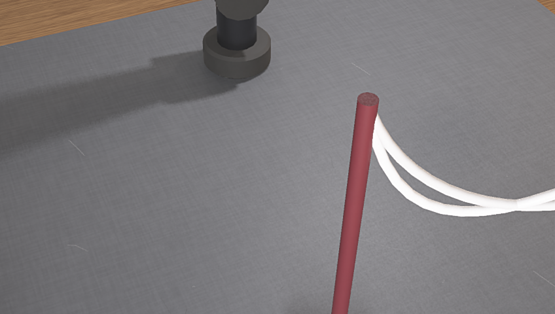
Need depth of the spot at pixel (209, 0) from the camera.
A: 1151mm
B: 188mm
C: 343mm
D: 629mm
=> A
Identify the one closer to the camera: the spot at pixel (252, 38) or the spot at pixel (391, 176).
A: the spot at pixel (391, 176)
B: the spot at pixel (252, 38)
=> A
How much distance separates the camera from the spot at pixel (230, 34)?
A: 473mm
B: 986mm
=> B
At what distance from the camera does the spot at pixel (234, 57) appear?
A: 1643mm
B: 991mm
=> B
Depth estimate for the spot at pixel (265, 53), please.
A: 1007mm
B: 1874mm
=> A
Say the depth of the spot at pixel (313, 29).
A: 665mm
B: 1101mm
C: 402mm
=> B
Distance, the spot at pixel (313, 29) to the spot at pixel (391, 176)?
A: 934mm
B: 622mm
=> B
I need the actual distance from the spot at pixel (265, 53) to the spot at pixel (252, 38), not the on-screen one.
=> 26mm.
